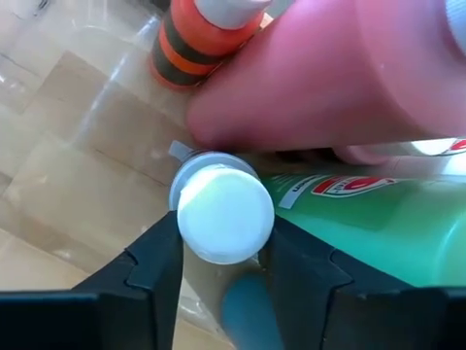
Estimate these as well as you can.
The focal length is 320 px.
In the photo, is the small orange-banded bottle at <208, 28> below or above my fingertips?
above

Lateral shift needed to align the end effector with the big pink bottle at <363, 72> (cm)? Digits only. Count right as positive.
+2.2

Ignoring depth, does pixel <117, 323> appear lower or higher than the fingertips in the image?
lower

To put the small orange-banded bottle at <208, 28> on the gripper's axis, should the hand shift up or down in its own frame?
up

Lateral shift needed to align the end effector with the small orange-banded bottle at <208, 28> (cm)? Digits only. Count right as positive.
-0.6

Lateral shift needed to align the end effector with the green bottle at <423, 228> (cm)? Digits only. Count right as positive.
+4.3

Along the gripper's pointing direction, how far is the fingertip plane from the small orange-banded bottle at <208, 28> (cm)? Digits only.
2.7

